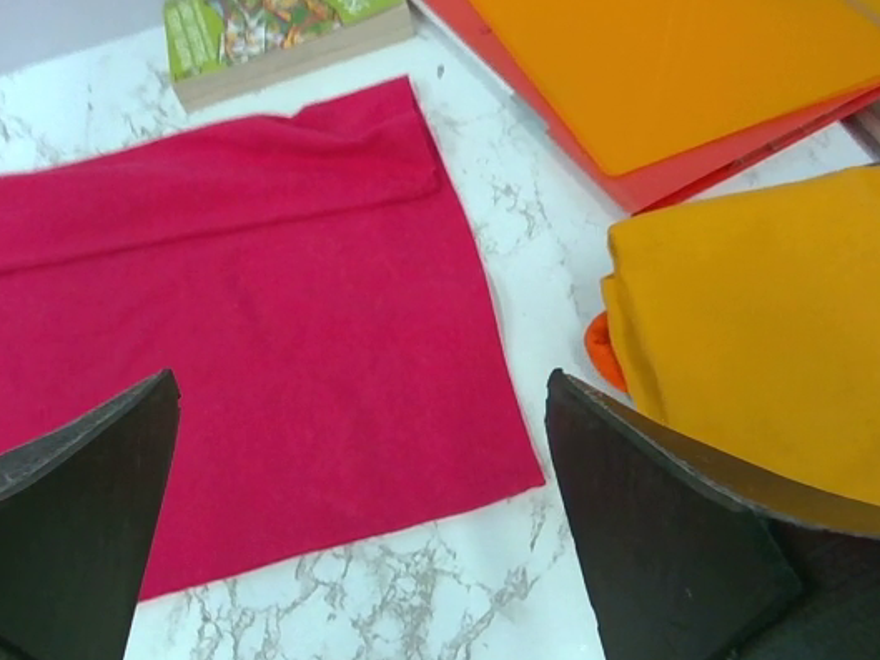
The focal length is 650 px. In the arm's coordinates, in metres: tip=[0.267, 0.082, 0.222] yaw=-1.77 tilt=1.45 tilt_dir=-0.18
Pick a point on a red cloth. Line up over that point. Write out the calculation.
Red cloth: at (283, 261)
Spot straight below the gripper: (455, 568)
Gap right in the image ≈ -0.095 m
Gap up in the image ≈ 0.195 m
Image right, in the arm's axes = (cos(yaw), sin(yaw)) = (cos(-1.77), sin(-1.77)) = (-0.198, -0.980)
Image up, in the arm's axes = (-sin(yaw), cos(yaw)) = (0.980, -0.198)
Move = gap right × image right + gap up × image up = -0.095 × (-0.198, -0.980) + 0.195 × (0.980, -0.198) = (0.210, 0.054) m
New position = tip + move = (0.267, 0.082) + (0.210, 0.054) = (0.477, 0.136) m
Length of the move = √(0.210² + 0.054²) = 0.217 m
Lined up before moving (within 0.02 m)? 0.217 ≥ 0.02, so no
